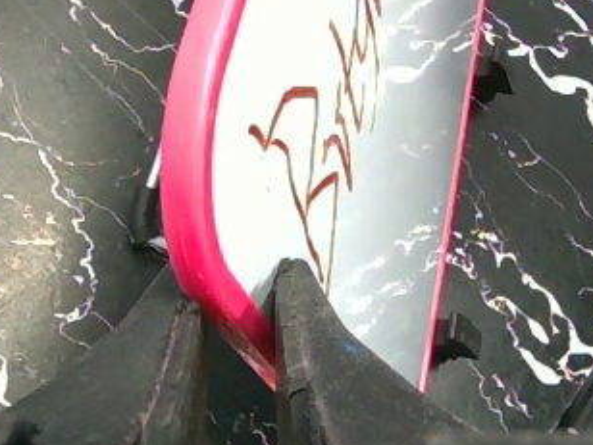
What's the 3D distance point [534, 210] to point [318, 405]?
about 39.4cm
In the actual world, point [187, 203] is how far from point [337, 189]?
about 7.6cm
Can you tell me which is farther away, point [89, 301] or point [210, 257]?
point [89, 301]
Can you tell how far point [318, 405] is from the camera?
about 8.2cm
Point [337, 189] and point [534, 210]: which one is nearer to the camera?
point [337, 189]
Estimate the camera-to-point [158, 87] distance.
about 39.5cm
